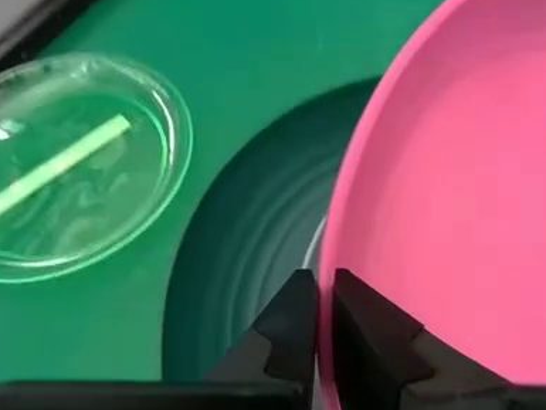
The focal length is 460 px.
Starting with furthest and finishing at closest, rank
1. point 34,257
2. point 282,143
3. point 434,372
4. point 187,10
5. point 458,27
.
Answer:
point 187,10 > point 282,143 > point 34,257 > point 458,27 > point 434,372

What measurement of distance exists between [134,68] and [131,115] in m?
0.037

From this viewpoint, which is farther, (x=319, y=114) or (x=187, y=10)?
(x=187, y=10)

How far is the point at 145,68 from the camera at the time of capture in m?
0.308

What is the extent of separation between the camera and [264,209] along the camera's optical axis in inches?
9.67

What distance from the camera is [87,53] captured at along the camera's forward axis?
324 mm

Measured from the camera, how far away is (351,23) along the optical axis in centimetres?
32.7

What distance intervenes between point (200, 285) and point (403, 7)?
0.248m

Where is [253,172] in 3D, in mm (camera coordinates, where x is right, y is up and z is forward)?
(-11, 18, 261)

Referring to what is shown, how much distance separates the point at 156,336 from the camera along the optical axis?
21.5 cm

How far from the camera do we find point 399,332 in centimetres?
7.2

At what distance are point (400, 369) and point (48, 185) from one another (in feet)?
0.828

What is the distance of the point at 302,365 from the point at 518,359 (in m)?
0.102

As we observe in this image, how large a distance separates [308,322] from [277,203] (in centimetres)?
17.1

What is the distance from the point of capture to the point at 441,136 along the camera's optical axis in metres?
0.127

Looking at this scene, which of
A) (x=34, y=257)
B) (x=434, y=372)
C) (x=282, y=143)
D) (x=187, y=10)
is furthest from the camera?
(x=187, y=10)

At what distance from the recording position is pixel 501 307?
13.4 centimetres

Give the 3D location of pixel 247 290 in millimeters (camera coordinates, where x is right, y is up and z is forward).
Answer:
(-12, -41, 221)

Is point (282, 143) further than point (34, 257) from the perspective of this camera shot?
Yes

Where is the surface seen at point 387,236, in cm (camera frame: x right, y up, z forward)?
(3.1, -0.8, 12.3)

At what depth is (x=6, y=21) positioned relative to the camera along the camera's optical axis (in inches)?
13.44

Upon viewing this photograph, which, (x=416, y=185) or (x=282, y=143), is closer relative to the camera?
(x=416, y=185)

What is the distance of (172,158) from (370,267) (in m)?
0.176
